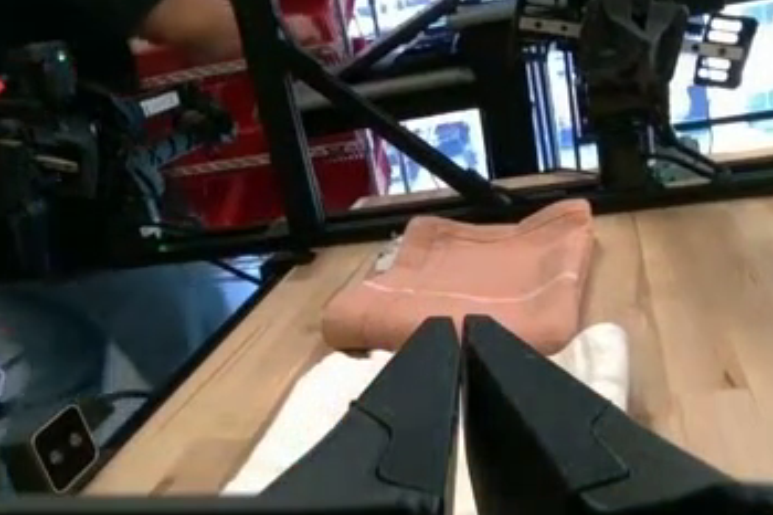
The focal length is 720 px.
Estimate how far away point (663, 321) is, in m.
0.490
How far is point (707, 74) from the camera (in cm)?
56.4
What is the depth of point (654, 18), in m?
0.531
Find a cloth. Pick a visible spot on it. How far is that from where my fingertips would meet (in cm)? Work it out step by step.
Where the fingertips would meet: at (465, 349), depth ≈ 10.9 cm
Cloth: at (500, 270), depth ≈ 63.3 cm
Ahead = object depth − fingertip depth = 63.3 − 10.9 = 52.4 cm
Right of the fingertips ≈ 8.2 cm
Down from the fingertips ≈ 2.0 cm
Distance = √(ahead² + right² + down²) = √(52.4² + 8.2² + 2.0²) = 53.1 cm
